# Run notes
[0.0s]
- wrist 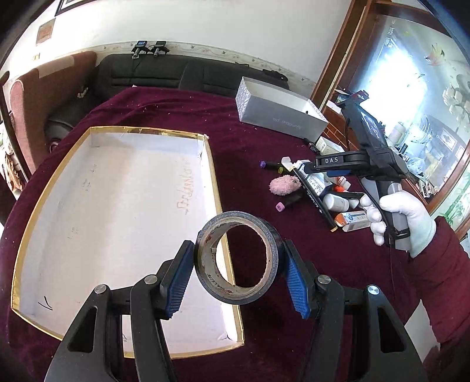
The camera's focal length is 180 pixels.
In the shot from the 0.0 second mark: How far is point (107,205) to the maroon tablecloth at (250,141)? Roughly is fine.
approximately 14 inches
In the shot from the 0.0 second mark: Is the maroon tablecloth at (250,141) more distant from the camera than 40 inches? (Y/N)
N
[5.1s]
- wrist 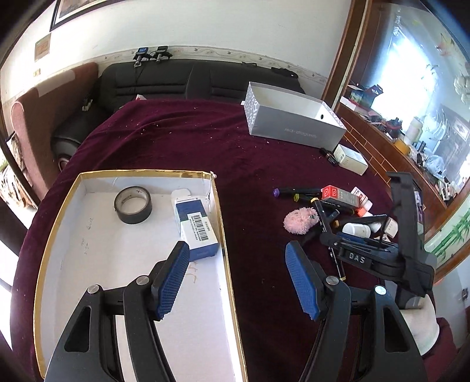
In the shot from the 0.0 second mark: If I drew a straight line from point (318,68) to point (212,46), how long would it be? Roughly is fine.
approximately 45 inches
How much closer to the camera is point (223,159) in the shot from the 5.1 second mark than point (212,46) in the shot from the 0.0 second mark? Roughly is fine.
32 inches
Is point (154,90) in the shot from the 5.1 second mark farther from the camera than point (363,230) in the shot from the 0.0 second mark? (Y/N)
Y
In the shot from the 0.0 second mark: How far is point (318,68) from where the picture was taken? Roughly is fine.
approximately 56 inches
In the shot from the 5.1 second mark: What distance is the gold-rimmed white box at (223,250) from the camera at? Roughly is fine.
approximately 8 inches
